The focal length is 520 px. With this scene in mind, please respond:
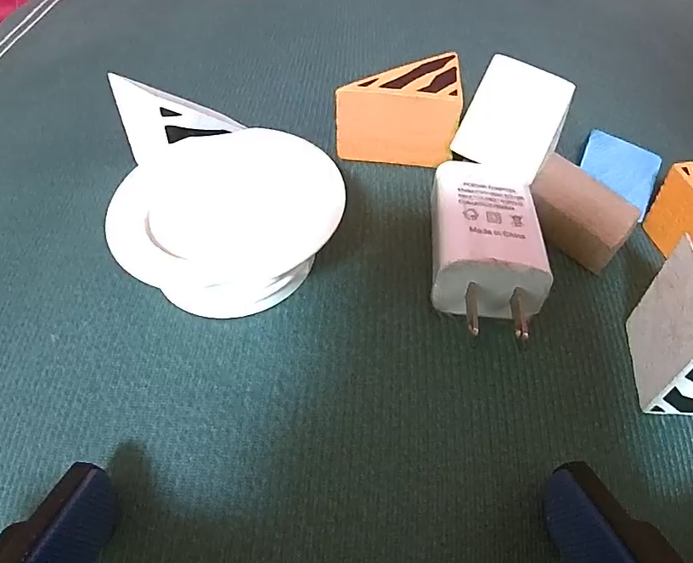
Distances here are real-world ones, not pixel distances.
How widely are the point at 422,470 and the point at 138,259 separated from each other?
0.282 ft

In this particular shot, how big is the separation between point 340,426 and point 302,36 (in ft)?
0.718

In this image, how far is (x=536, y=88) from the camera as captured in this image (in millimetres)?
156

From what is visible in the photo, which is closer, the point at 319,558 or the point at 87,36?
the point at 319,558

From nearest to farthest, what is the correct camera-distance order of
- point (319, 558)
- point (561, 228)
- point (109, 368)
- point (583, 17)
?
point (319, 558) → point (109, 368) → point (561, 228) → point (583, 17)

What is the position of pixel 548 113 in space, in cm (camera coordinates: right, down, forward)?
(6.5, -5.5, 15.5)

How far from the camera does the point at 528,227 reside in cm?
13.5

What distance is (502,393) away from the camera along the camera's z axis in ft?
0.416

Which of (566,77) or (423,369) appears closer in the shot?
(423,369)

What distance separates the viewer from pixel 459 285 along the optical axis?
0.132 m

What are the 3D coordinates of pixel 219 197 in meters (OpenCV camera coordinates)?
(-0.035, -0.023, 0.141)

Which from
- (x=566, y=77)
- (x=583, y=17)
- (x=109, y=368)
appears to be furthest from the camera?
(x=583, y=17)

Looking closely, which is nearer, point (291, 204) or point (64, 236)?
point (291, 204)

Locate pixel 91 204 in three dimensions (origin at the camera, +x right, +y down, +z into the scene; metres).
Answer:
(-0.092, -0.029, 0.172)

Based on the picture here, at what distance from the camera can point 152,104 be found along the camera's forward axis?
0.481 feet

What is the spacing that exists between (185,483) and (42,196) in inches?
5.18

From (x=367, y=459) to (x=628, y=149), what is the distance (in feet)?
0.471

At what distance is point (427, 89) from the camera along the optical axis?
0.536 ft

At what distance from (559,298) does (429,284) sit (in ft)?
0.131

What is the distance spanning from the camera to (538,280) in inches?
4.99

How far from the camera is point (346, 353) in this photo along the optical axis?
134mm

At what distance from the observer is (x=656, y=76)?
0.843 ft

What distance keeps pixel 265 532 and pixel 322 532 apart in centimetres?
1.2
